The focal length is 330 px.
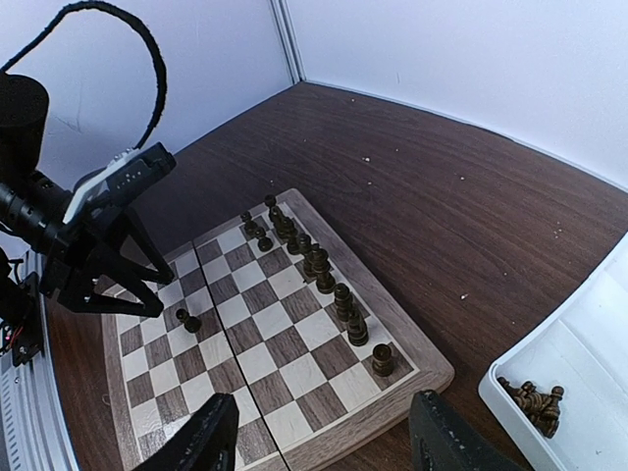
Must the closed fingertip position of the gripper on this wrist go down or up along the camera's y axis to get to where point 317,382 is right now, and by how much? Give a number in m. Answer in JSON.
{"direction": "down", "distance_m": 0.061}

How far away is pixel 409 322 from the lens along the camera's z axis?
26.1 cm

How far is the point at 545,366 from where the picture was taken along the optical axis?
8.64 inches

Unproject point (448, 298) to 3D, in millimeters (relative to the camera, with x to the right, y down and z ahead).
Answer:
(122, 62, 293)

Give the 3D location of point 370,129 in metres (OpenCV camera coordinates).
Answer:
(0.085, -0.170, 0.527)

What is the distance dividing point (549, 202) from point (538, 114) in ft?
0.525

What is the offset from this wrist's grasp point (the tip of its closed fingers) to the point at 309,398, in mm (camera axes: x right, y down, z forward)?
(-9, 72, 140)

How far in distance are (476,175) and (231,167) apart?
37.8 centimetres

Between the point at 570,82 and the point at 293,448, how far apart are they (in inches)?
20.85

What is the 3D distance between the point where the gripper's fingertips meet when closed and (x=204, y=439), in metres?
0.039

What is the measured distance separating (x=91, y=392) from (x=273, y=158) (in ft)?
1.393

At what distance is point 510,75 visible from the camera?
0.402 m

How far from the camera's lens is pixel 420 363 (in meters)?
0.234

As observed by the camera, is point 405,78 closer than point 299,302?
No

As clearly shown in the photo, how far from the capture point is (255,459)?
0.668 feet

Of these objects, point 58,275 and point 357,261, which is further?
point 357,261

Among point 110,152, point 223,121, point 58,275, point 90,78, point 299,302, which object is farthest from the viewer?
point 223,121

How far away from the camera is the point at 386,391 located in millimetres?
225

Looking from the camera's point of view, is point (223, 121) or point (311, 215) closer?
point (311, 215)

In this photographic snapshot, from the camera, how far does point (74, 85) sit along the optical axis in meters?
0.467

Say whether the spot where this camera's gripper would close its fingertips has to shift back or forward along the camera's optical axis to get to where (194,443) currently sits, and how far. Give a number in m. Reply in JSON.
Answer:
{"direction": "back", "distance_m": 0.029}

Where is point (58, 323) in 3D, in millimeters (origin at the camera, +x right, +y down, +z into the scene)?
(-378, 132, 368)

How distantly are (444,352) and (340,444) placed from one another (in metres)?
0.117

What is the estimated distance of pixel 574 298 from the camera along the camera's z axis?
0.708 ft

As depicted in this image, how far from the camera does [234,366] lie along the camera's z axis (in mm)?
262

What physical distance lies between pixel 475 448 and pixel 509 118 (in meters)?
0.524

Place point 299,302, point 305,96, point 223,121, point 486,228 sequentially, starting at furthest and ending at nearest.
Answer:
point 223,121 > point 305,96 > point 486,228 > point 299,302
